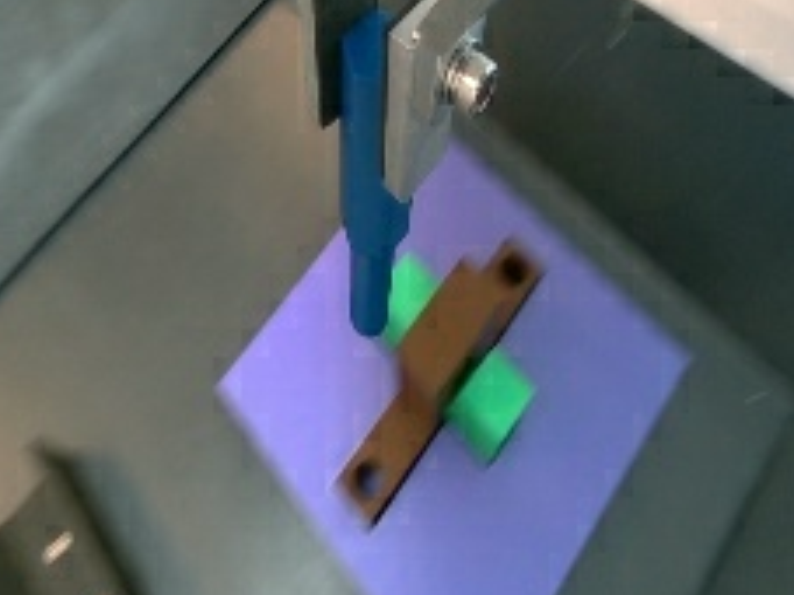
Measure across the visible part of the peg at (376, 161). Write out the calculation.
Real size ~ 9.5 cm
Endpoints: (376, 12), (376, 334)
Apparent size = 334 - 12 = 322 px
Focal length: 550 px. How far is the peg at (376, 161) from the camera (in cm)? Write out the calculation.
Distance = focal length * real size / apparent size = 550 * 9.5 / 322 = 16.2 cm
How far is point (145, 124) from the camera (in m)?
0.54
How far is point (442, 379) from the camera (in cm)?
29.8
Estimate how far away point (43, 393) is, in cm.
46.4
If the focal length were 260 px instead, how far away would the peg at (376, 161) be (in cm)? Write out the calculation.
Distance = focal length * real size / apparent size = 260 * 9.5 / 322 = 7.7 cm
